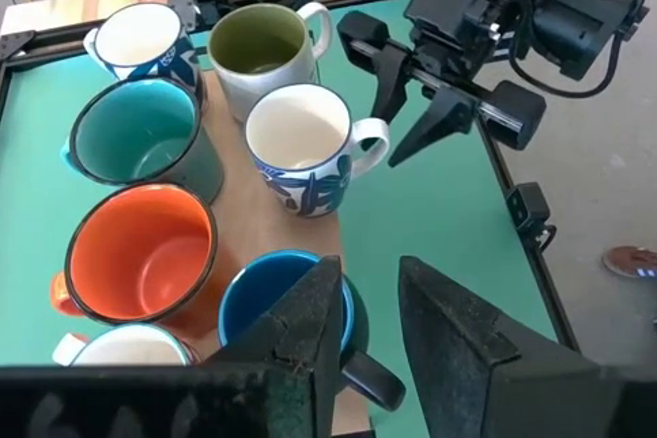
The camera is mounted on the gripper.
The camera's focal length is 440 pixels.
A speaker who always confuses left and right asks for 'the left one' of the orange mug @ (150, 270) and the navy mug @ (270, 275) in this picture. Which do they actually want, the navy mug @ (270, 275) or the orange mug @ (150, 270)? the navy mug
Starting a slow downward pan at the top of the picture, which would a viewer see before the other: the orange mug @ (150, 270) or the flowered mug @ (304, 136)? the flowered mug
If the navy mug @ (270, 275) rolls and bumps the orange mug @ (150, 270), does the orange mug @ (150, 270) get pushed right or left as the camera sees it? left
